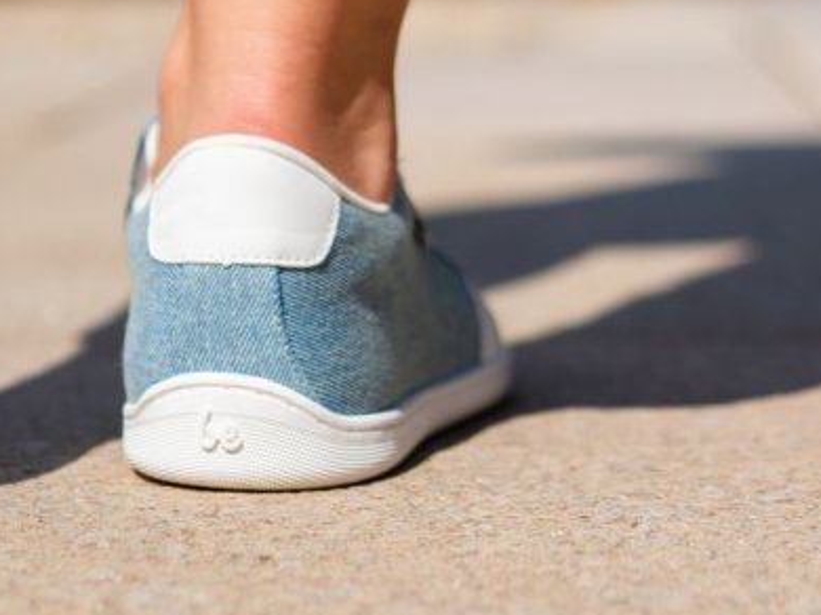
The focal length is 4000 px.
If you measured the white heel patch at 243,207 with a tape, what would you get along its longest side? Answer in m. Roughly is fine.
0.05 m
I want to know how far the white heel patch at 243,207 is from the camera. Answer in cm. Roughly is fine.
116 cm
